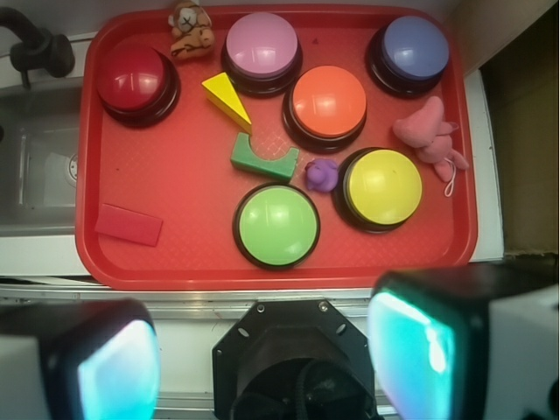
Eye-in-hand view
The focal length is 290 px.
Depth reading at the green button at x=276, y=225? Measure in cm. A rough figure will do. 26 cm.
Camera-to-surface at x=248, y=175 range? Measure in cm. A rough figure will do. 30 cm.
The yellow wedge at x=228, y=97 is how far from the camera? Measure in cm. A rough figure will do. 27 cm.
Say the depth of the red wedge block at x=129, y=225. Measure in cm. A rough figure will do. 29 cm.
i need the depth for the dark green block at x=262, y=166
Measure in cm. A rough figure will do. 27 cm.
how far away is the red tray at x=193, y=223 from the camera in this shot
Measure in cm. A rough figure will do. 29 cm.
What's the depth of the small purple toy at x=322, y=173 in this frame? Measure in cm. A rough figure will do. 27 cm.
